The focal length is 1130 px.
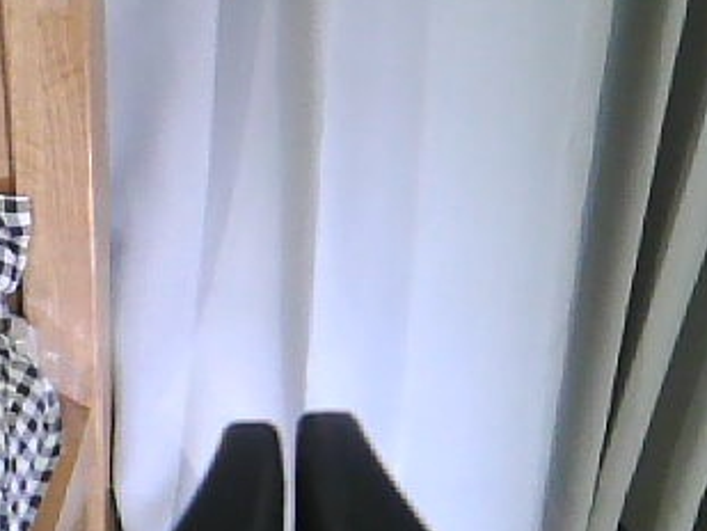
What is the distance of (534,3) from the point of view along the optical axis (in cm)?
89.2

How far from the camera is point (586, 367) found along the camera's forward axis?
1.173m

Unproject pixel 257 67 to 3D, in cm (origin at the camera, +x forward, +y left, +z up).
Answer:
(92.2, 7.9, 16.2)

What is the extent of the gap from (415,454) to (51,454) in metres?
0.359

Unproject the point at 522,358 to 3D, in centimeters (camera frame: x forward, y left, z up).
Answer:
(102.6, -15.0, -8.2)

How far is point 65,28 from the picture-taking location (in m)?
0.780

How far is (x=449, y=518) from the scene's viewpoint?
3.572ft

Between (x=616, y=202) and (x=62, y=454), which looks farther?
(x=616, y=202)

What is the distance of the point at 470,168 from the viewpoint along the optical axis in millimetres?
953

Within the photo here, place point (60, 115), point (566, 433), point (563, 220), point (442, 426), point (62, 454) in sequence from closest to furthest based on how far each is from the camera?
point (60, 115) < point (62, 454) < point (563, 220) < point (442, 426) < point (566, 433)

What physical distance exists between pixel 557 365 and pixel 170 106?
0.412m

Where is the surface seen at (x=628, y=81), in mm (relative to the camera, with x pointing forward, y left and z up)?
(1026, -244, 165)

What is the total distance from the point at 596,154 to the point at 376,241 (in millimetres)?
235

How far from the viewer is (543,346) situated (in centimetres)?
102.0

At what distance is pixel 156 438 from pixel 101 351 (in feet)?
0.407

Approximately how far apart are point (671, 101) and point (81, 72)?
0.554 metres

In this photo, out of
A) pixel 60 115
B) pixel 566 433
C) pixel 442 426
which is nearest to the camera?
pixel 60 115

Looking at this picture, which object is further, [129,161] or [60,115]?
[129,161]

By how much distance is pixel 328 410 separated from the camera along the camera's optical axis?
3.280ft

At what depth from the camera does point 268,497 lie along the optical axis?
9.9cm

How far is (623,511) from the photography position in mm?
1381

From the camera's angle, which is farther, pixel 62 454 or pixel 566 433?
pixel 566 433

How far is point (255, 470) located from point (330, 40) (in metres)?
0.769
